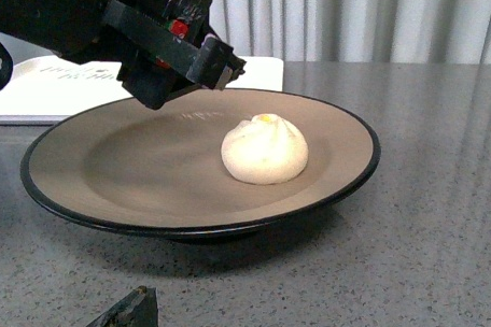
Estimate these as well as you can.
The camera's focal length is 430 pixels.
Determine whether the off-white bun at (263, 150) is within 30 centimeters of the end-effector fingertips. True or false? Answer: True.
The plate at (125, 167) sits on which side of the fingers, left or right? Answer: Left, I think.
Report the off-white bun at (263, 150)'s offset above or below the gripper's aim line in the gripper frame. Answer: Shift 0.035 meters down.
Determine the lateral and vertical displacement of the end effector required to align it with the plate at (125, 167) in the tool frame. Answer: Go 0.119 meters left and 0.056 meters down.
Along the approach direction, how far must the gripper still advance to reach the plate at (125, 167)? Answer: Looks like 0.191 meters.
